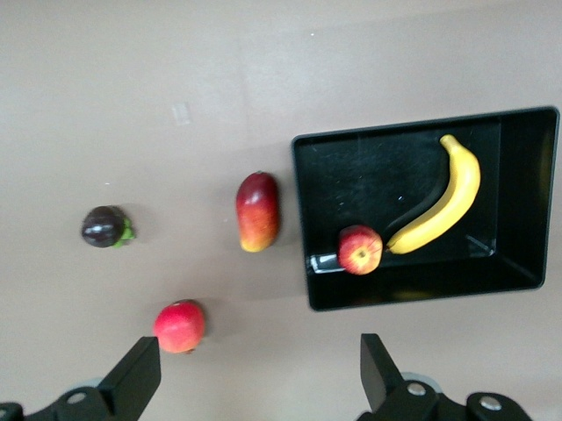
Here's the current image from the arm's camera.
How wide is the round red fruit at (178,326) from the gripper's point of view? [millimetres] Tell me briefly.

82mm or so.

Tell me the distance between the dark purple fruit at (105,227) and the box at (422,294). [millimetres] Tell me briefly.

Around 463mm.

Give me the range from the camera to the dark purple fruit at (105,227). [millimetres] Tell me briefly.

492mm.

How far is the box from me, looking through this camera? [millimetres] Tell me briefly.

It's about 475mm away.

